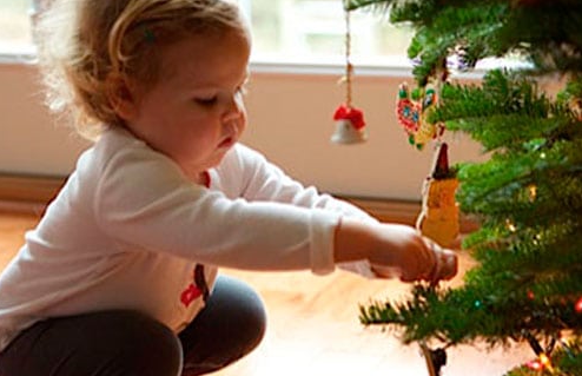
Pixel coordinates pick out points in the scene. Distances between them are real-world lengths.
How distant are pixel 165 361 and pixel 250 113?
139 centimetres

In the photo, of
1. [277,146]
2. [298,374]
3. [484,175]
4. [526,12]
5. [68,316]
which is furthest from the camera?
[277,146]

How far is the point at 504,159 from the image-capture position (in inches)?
51.4

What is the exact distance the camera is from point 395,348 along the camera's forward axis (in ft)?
6.92

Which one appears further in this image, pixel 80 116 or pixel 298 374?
pixel 298 374

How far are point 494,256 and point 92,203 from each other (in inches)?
22.3

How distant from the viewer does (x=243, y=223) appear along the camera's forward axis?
135cm

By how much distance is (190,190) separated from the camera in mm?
1408

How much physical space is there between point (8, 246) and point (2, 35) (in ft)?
2.20

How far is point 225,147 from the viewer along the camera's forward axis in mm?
1542

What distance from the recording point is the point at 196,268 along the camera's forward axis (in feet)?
5.50

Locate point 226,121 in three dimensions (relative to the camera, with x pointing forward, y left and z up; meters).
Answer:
(1.50, 0.07, 0.08)

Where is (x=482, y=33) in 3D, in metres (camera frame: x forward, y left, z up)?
(1.09, -0.16, 0.13)

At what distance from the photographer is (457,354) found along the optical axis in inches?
80.5

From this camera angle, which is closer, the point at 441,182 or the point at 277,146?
the point at 441,182

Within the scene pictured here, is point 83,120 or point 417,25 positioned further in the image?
point 83,120

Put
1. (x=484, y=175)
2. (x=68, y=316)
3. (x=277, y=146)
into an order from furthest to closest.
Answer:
1. (x=277, y=146)
2. (x=68, y=316)
3. (x=484, y=175)

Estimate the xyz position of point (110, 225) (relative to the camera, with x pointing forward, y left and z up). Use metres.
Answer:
(1.47, 0.21, -0.04)

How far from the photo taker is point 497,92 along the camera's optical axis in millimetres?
1287

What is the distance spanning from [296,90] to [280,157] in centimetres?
16

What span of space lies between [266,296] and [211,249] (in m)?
1.04

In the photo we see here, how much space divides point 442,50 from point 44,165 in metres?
2.04

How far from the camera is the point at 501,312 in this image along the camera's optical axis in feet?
3.70
